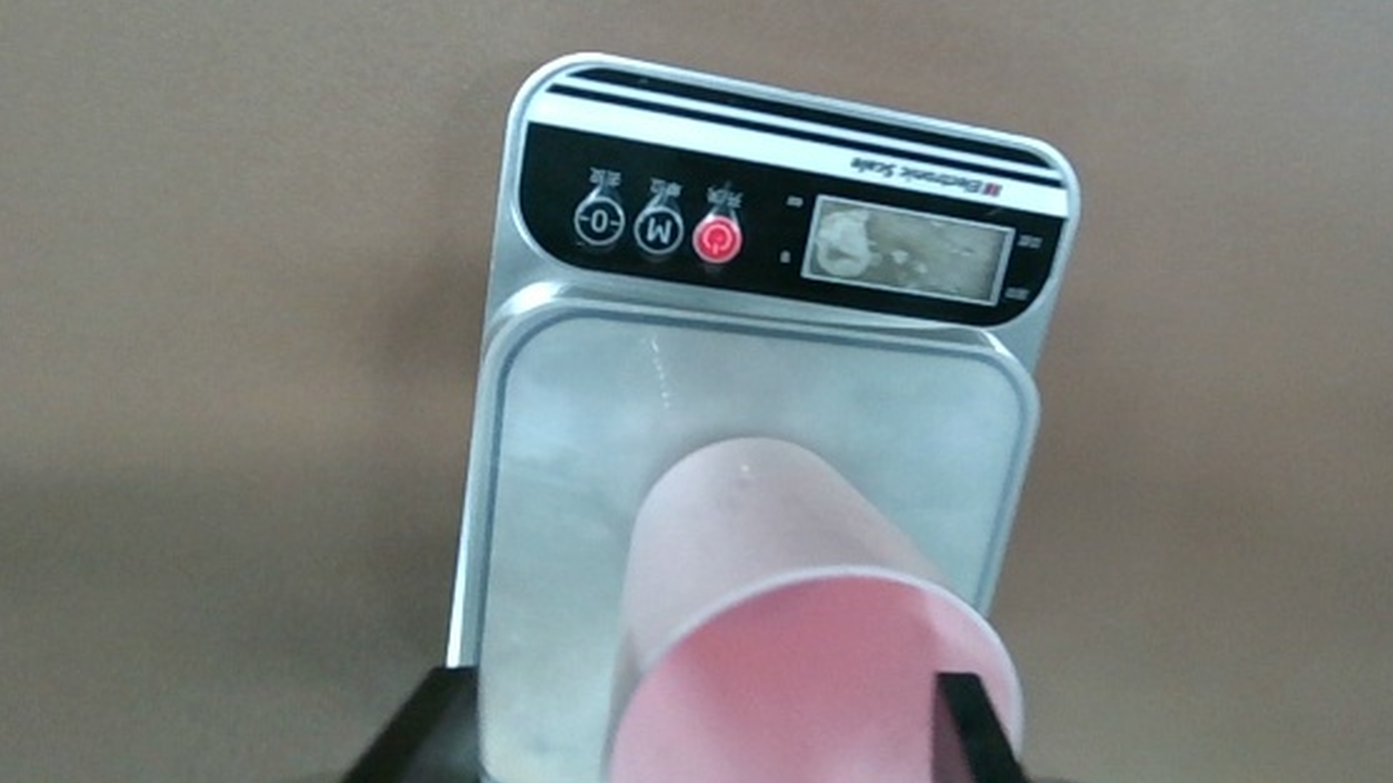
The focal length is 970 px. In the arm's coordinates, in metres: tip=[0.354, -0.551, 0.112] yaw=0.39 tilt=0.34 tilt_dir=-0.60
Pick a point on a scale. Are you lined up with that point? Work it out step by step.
Scale: pixel (754, 383)
Spot straight below the gripper: (669, 519)
Error right in the image ≈ 0.025 m
Error up in the image ≈ 0.019 m
Image right, in the arm's axes = (cos(yaw), sin(yaw)) = (cos(0.39), sin(0.39)) = (0.925, 0.380)
Image up, in the arm's axes = (-sin(yaw), cos(yaw)) = (-0.380, 0.925)
Move = error right × image right + error up × image up = 0.025 × (0.925, 0.380) + 0.019 × (-0.380, 0.925) = (0.016, 0.027) m
Goal = tip + move = (0.354, -0.551) + (0.016, 0.027) = (0.370, -0.524) m
Length of the move = √(0.016² + 0.027²) = 0.031 m
Lined up (within 0.02 m)? 0.031 ≥ 0.02, so no
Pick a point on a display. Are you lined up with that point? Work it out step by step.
Display: pixel (899, 243)
Spot straight below the gripper: (669, 519)
Error right in the image ≈ 0.067 m
Error up in the image ≈ 0.049 m
Image right, in the arm's axes = (cos(yaw), sin(yaw)) = (cos(0.39), sin(0.39)) = (0.925, 0.380)
Image up, in the arm's axes = (-sin(yaw), cos(yaw)) = (-0.380, 0.925)
Move = error right × image right + error up × image up = 0.067 × (0.925, 0.380) + 0.049 × (-0.380, 0.925) = (0.043, 0.071) m
Goal = tip + move = (0.354, -0.551) + (0.043, 0.071) = (0.397, -0.480) m
Length of the move = √(0.043² + 0.071²) = 0.083 m
Lined up (within 0.02 m)? 0.083 ≥ 0.02, so no
